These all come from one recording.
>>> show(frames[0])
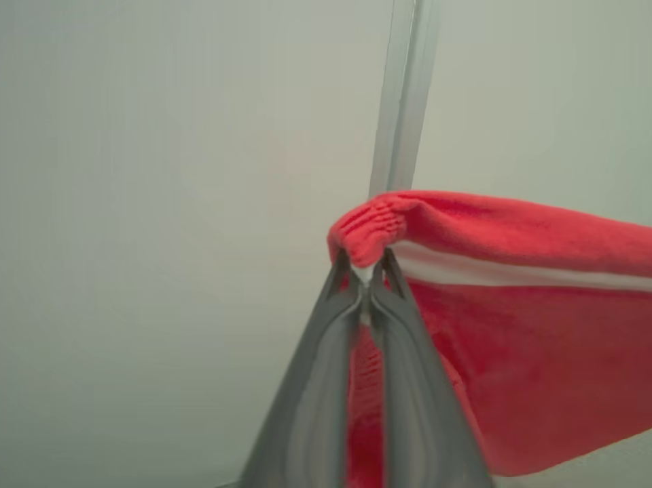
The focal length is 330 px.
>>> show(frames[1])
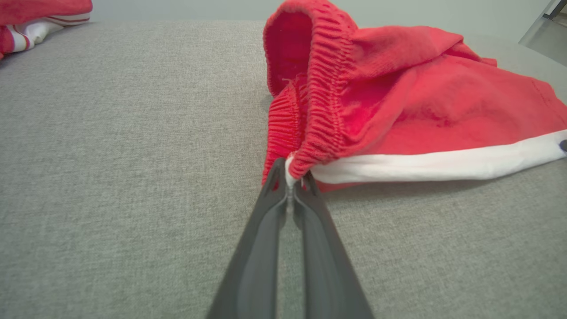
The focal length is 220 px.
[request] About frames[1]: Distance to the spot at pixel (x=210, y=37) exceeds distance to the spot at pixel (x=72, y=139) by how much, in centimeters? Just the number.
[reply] 11.8
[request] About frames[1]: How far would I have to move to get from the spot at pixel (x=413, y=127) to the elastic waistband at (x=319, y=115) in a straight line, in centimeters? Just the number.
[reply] 8.9
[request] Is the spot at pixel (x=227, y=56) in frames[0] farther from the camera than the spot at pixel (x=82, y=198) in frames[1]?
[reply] Yes
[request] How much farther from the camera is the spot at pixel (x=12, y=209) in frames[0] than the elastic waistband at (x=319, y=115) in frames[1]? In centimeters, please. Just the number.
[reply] 29.0
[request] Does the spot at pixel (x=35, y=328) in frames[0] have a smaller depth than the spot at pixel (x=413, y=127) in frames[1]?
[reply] No
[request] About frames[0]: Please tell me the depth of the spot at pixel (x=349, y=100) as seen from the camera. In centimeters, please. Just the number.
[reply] 43.8
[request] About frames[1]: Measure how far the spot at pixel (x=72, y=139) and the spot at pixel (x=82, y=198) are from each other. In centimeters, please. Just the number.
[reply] 5.1
